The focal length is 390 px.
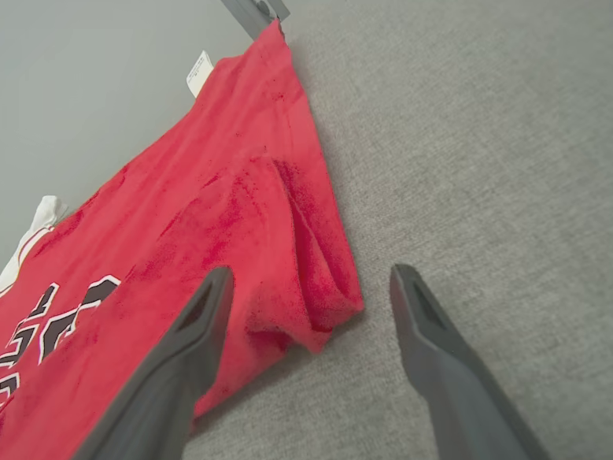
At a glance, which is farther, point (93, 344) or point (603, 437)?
point (93, 344)

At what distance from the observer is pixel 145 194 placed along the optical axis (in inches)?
10.25

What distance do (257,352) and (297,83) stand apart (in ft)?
0.474

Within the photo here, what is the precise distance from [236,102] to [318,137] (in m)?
0.089

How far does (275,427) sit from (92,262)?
196 mm

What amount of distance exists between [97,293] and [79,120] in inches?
21.75

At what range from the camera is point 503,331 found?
96 mm

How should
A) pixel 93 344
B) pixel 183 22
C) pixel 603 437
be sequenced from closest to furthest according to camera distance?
pixel 603 437
pixel 93 344
pixel 183 22

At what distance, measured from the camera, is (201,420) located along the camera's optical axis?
13.7 centimetres

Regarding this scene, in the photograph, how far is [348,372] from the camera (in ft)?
0.373

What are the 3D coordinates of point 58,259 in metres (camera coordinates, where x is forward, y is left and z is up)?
(0.305, 0.197, -0.023)

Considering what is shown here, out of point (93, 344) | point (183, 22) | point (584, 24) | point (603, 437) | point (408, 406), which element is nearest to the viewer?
point (603, 437)

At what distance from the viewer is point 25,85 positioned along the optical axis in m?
0.615

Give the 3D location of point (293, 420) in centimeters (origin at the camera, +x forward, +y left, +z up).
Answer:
(11.6, 0.4, -5.8)

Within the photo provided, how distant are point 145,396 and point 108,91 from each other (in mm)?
693

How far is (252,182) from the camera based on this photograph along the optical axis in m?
0.161

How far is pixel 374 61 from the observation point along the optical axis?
0.190m

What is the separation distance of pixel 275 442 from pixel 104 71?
2.204 feet

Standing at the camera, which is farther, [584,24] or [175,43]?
[175,43]

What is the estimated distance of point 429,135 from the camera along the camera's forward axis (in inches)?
5.64

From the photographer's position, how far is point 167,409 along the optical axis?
0.223 feet

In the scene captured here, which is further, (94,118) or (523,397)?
(94,118)

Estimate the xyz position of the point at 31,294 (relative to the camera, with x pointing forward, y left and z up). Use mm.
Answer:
(305, 220, -52)
